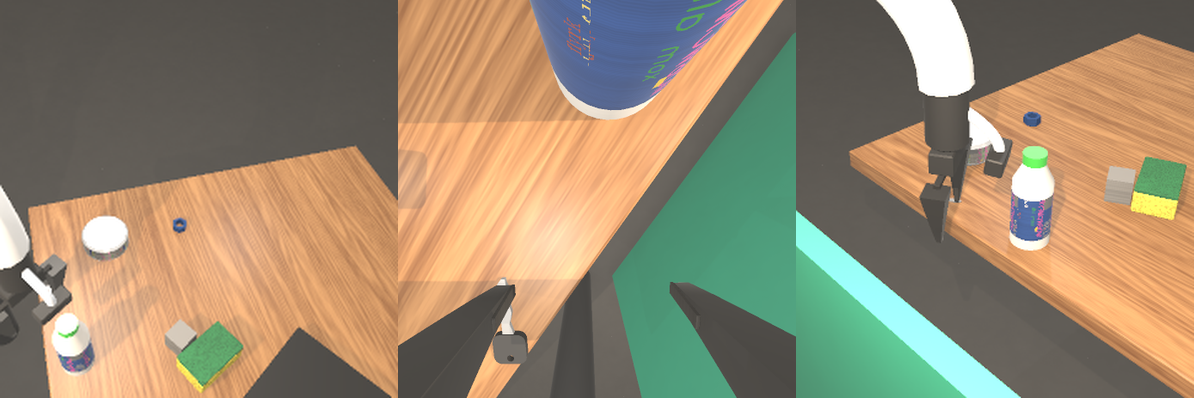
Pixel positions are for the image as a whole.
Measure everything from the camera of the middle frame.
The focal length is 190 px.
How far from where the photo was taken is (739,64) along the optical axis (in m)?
0.710

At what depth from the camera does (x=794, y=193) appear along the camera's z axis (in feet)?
1.215

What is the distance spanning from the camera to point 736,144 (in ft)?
1.990

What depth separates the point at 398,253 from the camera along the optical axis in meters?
0.094

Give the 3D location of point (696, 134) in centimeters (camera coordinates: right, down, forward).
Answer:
(35.4, -23.5, 73.7)

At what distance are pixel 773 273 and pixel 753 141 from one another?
0.377 meters

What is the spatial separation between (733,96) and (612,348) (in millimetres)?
1106

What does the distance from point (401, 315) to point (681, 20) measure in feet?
0.556

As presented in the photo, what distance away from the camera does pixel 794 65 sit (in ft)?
1.948

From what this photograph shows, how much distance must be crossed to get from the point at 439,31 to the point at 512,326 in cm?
15.0

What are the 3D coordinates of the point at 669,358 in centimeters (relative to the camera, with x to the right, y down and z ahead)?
(13.4, 30.2, 37.8)

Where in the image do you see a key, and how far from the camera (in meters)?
(509, 339), 0.102 meters

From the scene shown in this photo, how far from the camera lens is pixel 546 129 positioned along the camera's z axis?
89mm

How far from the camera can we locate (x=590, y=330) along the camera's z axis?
1.660 ft

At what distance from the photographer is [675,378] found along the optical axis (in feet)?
1.141
